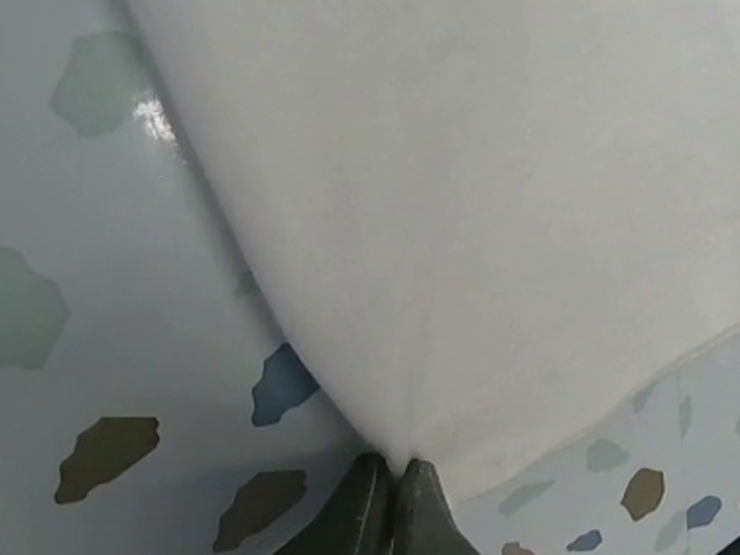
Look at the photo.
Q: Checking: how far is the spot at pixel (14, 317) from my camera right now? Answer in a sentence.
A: Its depth is about 0.110m.
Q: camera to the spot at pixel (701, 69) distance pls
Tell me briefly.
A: About 0.148m from the camera.
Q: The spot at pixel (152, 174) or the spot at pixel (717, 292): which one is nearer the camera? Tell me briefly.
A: The spot at pixel (152, 174), by the look of it.
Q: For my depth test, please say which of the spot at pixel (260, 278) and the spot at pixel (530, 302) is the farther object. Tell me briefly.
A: The spot at pixel (530, 302), I'd say.
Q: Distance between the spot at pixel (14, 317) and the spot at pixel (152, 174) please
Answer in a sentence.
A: I get 0.028m.
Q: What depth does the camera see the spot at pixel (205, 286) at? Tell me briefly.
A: Looks like 0.121m.
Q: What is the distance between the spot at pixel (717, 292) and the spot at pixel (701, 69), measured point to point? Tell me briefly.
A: ~0.052m
